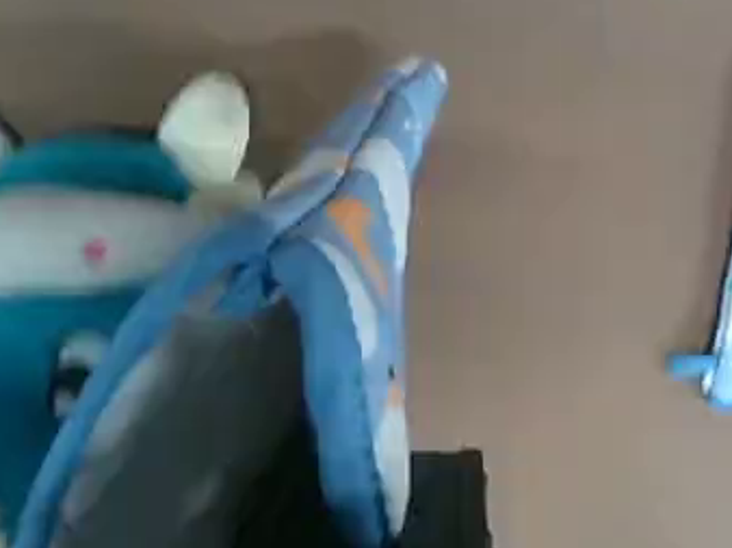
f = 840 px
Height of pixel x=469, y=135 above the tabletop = 0.0 cm
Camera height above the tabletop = 36.9 cm
